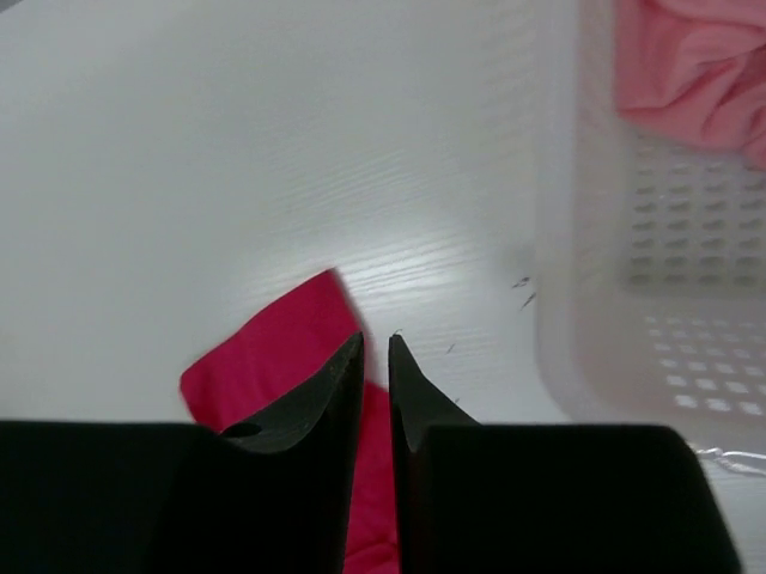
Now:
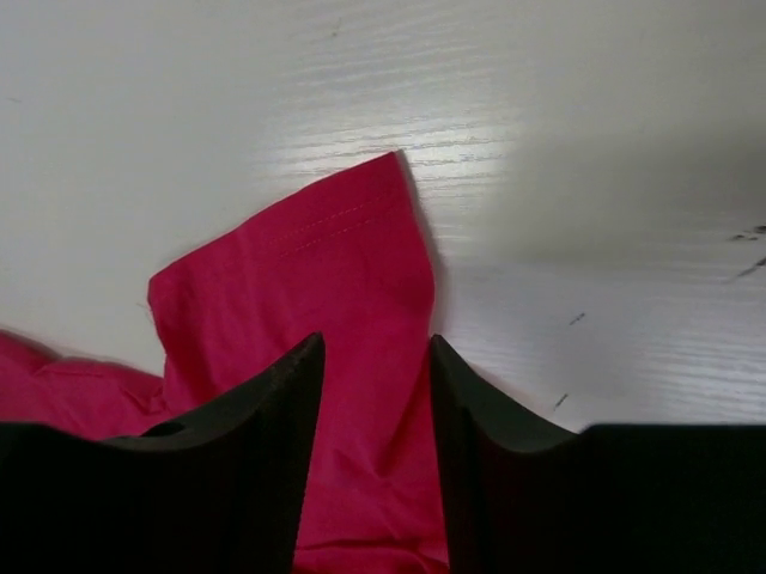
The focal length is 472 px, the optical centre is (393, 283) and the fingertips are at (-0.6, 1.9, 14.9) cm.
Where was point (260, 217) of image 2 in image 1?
[254, 319]
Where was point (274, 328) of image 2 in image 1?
[269, 391]
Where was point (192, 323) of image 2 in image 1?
[211, 399]
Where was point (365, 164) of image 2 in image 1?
[316, 276]
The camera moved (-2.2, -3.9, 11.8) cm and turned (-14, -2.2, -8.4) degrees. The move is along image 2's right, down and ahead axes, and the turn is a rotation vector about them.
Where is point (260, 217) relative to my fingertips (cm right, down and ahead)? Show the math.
Match in image 1: (254, 319)
Lens distortion: small
Corrected for the turn = (254, 319) rotated by (14, 2.2, 8.4) degrees = (276, 184)
Shift in y = 184 - 217 = -33 px
Pixels from centre = 184 - 283 = -99 px
Depth = (focal length · move down - pixels from centre · move ahead) / shift = (472 · (-3.9) - (-99) · 11.8) / (-33) = (-1840.8 - (-1168.2)) / (-33) = -672.6 / (-33) = 20.4 cm
Right of the camera = (x - centre x) · depth / focal length = (260 - 393) · 20.4 / 472 = -5.7 cm
Down from the camera = (y - centre y) · depth / focal length = (217 - 283) · 20.4 / 472 = -2.9 cm
From the fingertips = (right, down, depth) - fingertips = (-5.7, -2.9, 20.4) - (-0.6, 1.9, 14.9) = (-5.1, -4.8, 5.5) cm
Between the fingers? no
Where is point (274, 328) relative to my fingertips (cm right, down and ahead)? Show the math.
Match in image 1: (269, 391)
Lens distortion: small
Corrected for the turn = (269, 391) rotated by (14, 2.2, 8.4) degrees = (285, 257)
Shift in y = 257 - 328 = -71 px
Pixels from centre = 257 - 283 = -26 px
Depth = (focal length · move down - pixels from centre · move ahead) / shift = (472 · (-3.9) - (-26) · 11.8) / (-71) = (-1840.8 - (-306.8)) / (-71) = -1534 / (-71) = 21.6 cm
Right of the camera = (x - centre x) · depth / focal length = (274 - 393) · 21.6 / 472 = -5.4 cm
Down from the camera = (y - centre y) · depth / focal length = (328 - 283) · 21.6 / 472 = 2.1 cm
From the fingertips = (right, down, depth) - fingertips = (-5.4, 2.1, 21.6) - (-0.6, 1.9, 14.9) = (-4.8, 0.2, 6.7) cm
Between the fingers? no
